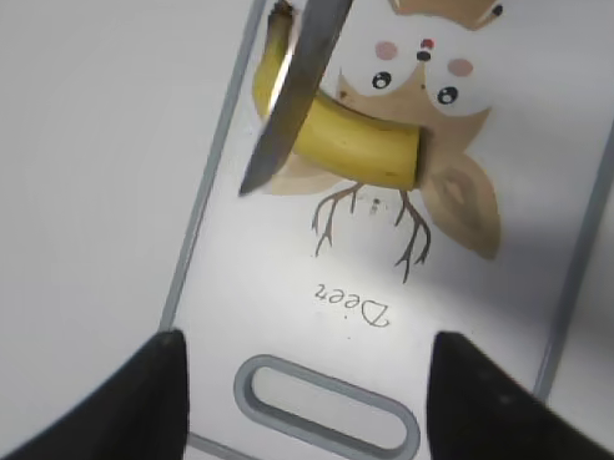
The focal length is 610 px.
What is the distance between point (11, 323) and the banana seen at (362, 148), measured point to point in centimeters? Reply in plain English. Roughly 25.4cm in a straight line.
What is the distance between point (494, 71) and point (1, 377), measured point to point in centimeters? Reply in plain English. Roughly 35.3cm in a straight line.
What is the distance between point (570, 302) and point (53, 330), measured point to point in centimeters? Reply in plain English. Roughly 30.7cm in a straight line.
